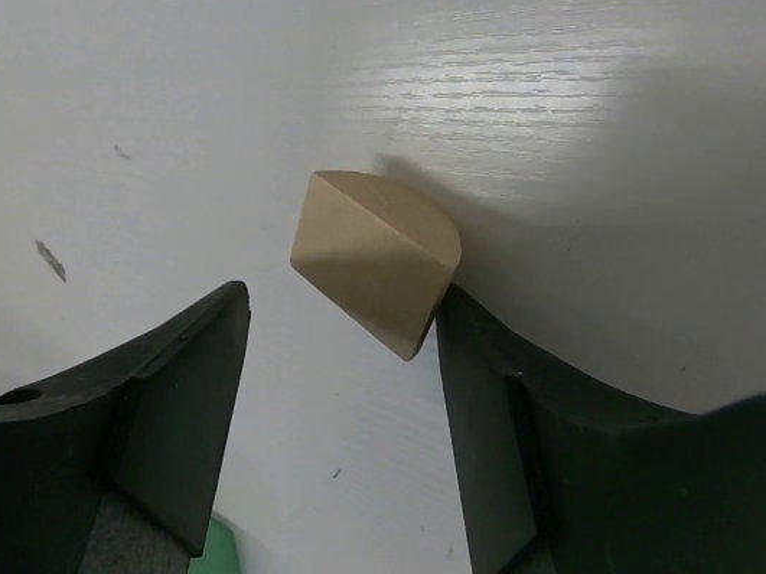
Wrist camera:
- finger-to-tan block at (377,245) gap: 1.2 in
